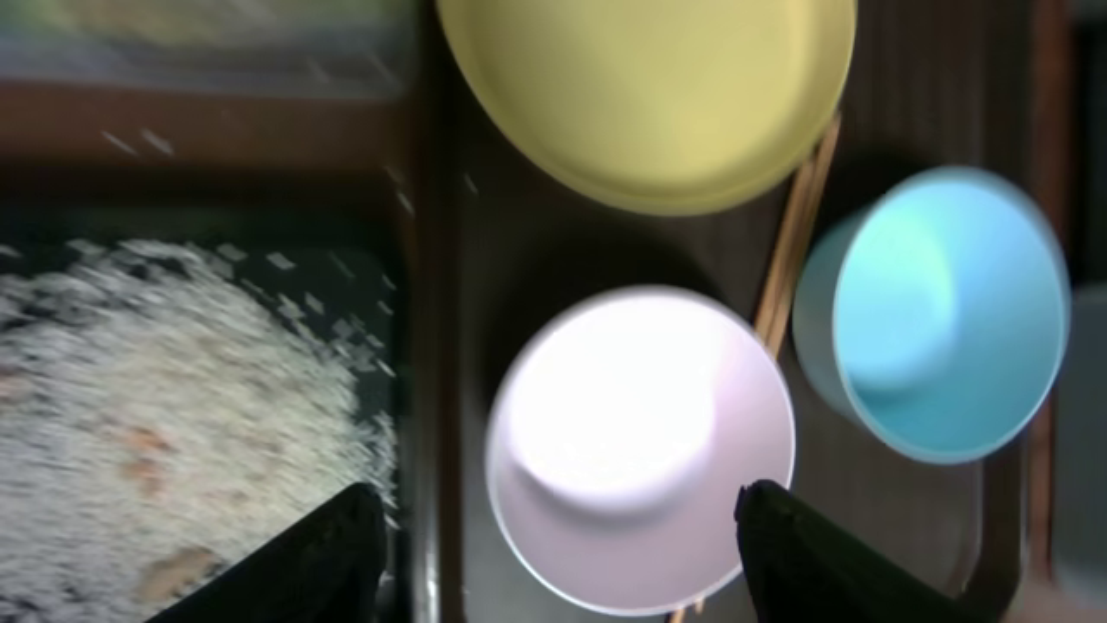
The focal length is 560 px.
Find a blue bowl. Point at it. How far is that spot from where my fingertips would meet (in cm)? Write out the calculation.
Where the fingertips would meet: pixel (552, 511), depth ~ 9.5 cm
Blue bowl: pixel (931, 312), depth ~ 28.0 cm
Ahead = object depth - fingertip depth = 28.0 - 9.5 = 18.5 cm
Right of the fingertips ~ 18.8 cm
Down from the fingertips ~ -3.4 cm
Total distance = sqrt(ahead**2 + right**2 + down**2) = sqrt(18.5**2 + 18.8**2 + (-3.4)**2) = 26.6 cm
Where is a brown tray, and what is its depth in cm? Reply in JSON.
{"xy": [936, 101], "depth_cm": 28.8}
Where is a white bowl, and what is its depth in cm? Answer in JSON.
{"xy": [644, 424], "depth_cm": 25.4}
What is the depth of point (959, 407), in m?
0.257
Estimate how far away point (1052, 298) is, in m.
0.246
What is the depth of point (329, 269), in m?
0.225
